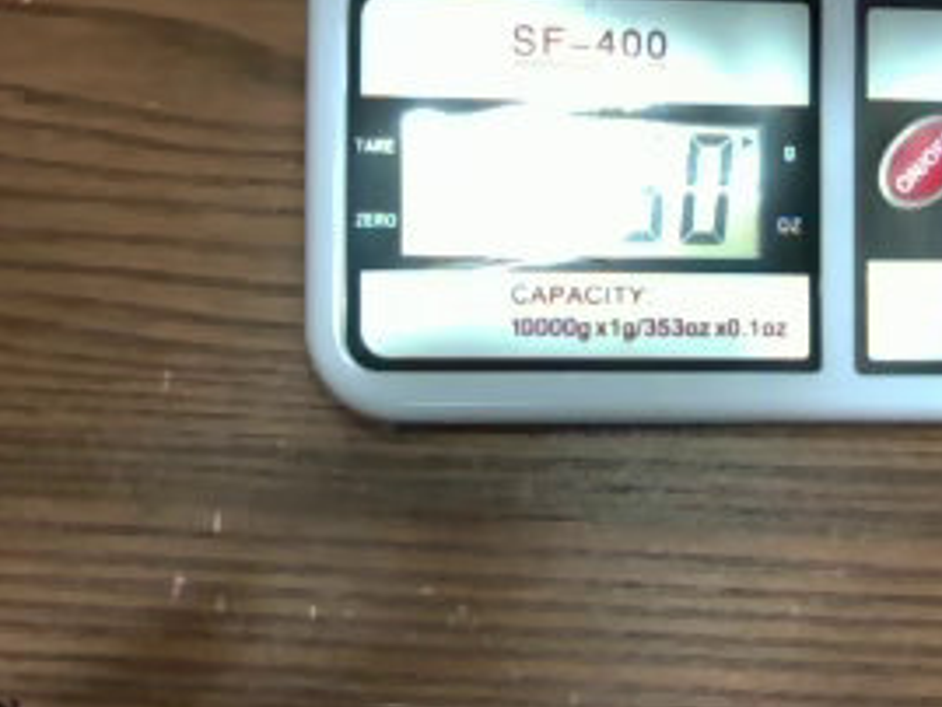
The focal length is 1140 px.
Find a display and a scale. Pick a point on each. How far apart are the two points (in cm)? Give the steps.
Display: pixel (534, 187), depth ≈ 16.3 cm
Scale: pixel (814, 103), depth ≈ 16.6 cm
Offset across the image ≈ 4.3 cm
Depth offset = 16.6 - 16.3 = 0.3 cm
Distance = sqrt(offset across the image^2 + depth offset^2) = sqrt(4.3^2 + 0.3^2) = 4.3 cm
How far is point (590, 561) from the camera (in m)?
0.174
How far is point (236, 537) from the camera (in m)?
0.170
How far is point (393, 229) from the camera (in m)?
0.161
